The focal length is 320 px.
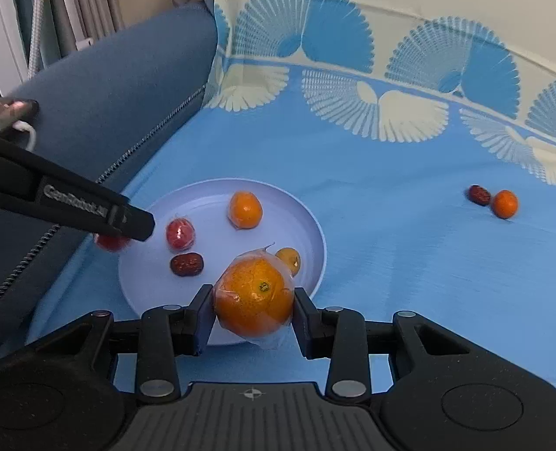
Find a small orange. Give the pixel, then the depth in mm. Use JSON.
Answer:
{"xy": [505, 203], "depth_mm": 340}

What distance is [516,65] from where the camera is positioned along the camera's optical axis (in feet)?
1.422

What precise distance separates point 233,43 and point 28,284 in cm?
53.1

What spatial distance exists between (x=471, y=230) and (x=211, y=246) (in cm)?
30.1

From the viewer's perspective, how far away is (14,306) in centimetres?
23.2

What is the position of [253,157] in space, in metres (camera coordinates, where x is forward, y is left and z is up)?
(0.440, 0.033, 0.093)

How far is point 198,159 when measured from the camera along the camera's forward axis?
43.6 centimetres

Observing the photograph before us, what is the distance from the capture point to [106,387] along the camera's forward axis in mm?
53

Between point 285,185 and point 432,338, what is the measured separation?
0.332 metres

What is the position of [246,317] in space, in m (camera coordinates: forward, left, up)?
(0.118, 0.012, -0.035)

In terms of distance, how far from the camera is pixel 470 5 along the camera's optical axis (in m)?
0.404

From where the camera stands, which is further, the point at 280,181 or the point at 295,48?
the point at 295,48

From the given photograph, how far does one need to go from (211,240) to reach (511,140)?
1.767 feet

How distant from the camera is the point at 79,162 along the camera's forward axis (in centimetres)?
31.1

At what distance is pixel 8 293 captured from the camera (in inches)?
8.95

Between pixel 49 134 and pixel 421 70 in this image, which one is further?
pixel 421 70

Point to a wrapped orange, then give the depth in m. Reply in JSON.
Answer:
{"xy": [252, 301], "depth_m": 0.119}

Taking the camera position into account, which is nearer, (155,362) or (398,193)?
(155,362)

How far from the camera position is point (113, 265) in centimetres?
30.7

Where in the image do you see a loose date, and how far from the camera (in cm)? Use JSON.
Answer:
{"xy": [479, 195], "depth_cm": 36.4}
